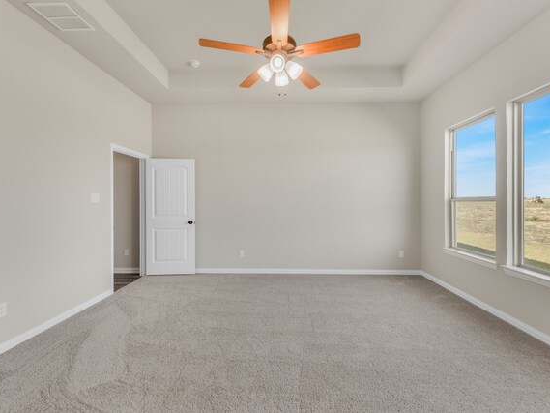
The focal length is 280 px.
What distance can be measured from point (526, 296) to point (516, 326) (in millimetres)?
329

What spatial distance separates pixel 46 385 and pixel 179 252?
2.86 meters

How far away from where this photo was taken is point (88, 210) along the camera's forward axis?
135 inches

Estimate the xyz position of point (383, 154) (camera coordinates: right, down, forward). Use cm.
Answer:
(181, -87, 473)

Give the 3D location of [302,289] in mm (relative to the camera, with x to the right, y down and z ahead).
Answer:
(380, 1157, 3958)

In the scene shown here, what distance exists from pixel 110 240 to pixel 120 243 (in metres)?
1.21

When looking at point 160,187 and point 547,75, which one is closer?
point 547,75

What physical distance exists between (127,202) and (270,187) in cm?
248

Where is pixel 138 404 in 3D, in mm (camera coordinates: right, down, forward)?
(-824, 1200, 1741)

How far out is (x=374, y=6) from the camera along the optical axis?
9.27 feet

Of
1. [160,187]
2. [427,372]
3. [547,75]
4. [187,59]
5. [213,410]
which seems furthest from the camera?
[160,187]

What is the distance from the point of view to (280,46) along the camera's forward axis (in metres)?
2.29

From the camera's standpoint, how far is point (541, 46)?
8.02 ft

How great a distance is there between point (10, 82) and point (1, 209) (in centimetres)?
107

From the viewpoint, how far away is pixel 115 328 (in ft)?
9.17

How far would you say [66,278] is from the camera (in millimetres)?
3065

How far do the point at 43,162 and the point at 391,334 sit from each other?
3.68 metres

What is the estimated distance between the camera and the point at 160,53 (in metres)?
3.75

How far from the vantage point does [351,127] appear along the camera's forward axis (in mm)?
4757

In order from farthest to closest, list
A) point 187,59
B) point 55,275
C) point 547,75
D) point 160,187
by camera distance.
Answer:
point 160,187 → point 187,59 → point 55,275 → point 547,75

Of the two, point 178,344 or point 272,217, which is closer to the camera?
point 178,344

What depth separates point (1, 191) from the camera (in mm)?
2372
